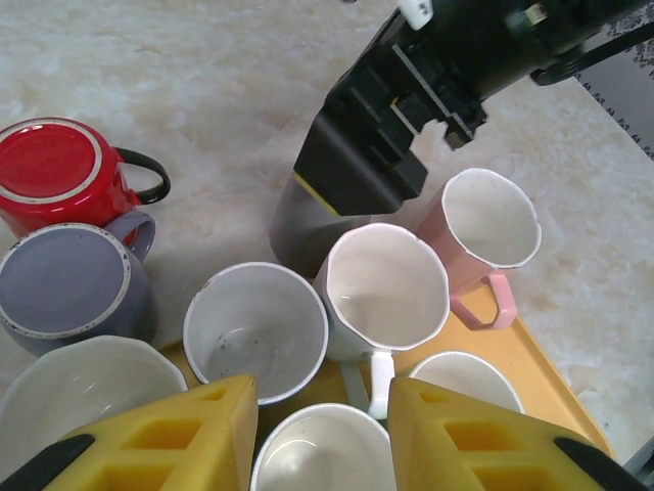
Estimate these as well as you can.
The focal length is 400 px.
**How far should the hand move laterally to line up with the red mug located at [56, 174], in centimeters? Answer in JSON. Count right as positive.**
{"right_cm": -17.6}

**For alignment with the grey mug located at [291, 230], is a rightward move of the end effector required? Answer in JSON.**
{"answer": false}

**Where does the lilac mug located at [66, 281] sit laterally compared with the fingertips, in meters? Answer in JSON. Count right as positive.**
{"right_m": -0.150}

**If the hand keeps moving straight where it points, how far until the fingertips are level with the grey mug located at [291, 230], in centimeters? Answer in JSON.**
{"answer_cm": 22.3}

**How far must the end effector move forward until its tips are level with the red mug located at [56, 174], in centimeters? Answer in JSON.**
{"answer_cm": 18.7}

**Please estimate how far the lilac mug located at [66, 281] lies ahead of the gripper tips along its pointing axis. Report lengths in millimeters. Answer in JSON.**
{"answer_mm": 131}

